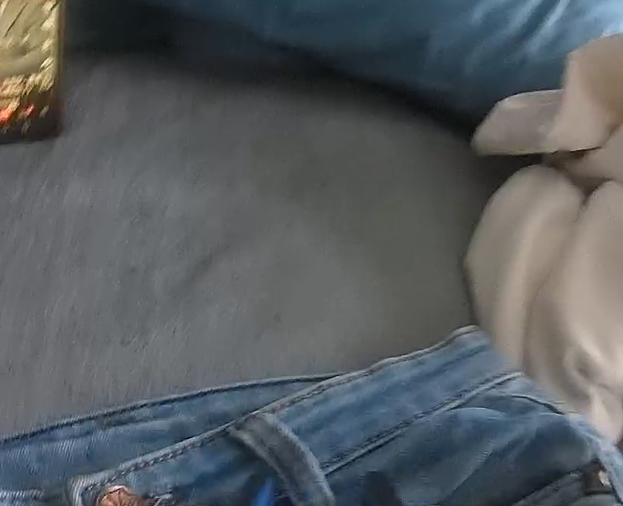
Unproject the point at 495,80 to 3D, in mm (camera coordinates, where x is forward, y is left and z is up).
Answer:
(385, -136, 136)

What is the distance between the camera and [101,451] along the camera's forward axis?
0.540 ft

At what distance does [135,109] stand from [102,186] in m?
0.089

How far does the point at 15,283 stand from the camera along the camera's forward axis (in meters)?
0.215

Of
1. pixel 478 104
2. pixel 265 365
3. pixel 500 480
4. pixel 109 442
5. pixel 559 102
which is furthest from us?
pixel 478 104

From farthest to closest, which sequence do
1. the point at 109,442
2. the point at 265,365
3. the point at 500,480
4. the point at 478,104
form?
the point at 478,104
the point at 265,365
the point at 109,442
the point at 500,480

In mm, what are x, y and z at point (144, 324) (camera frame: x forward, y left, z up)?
(218, 70, -28)

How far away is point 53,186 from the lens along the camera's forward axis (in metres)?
0.266

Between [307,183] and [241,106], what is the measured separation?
3.68 inches

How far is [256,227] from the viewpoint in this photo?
0.923 ft

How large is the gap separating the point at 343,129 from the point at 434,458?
28.1 centimetres

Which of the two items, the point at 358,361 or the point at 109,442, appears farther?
the point at 358,361

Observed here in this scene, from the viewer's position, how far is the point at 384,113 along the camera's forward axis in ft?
1.368

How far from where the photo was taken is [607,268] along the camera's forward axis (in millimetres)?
253

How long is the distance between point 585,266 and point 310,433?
0.610ft

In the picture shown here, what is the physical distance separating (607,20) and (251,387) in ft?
1.360

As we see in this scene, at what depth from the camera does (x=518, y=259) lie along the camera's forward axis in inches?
10.94

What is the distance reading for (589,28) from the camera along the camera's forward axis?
1.240 ft

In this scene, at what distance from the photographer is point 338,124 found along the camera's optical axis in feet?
1.269

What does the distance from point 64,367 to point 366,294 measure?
0.474 ft

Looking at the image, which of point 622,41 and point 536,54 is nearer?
point 622,41

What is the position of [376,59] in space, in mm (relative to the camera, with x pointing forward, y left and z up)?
(387, -47, 146)
